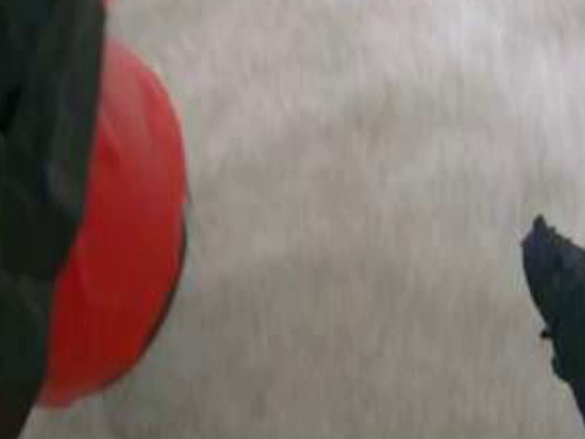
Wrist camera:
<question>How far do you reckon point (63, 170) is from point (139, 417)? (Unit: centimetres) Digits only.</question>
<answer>24.6</answer>
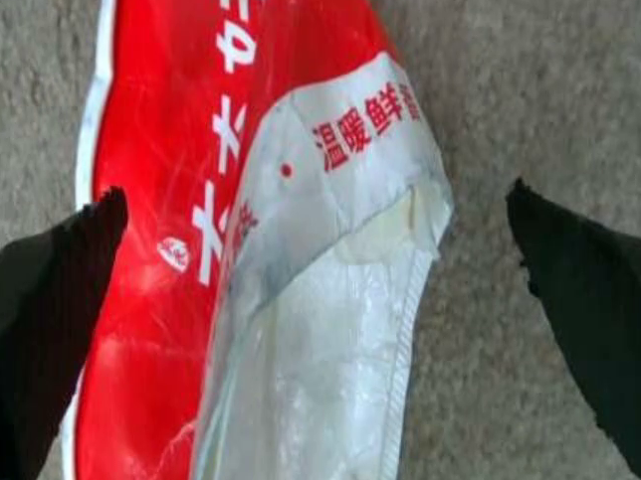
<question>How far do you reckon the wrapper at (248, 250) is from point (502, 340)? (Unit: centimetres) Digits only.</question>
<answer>8.6</answer>
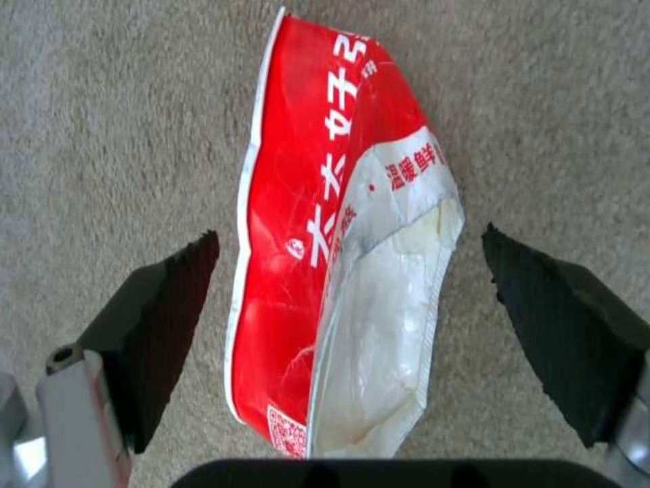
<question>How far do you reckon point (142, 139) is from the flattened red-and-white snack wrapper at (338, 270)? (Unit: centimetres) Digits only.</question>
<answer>17.3</answer>
